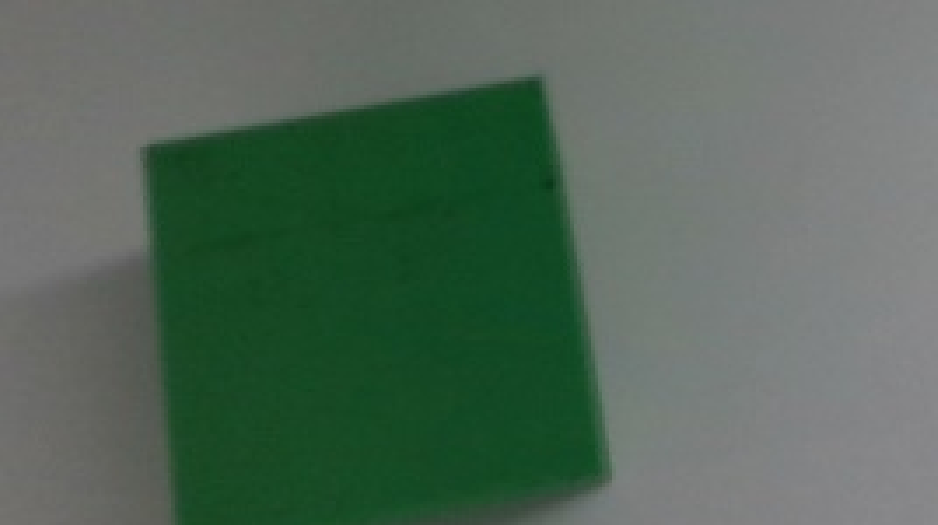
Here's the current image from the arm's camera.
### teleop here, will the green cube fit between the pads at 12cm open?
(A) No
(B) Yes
B

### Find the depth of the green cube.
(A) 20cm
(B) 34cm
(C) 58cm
A

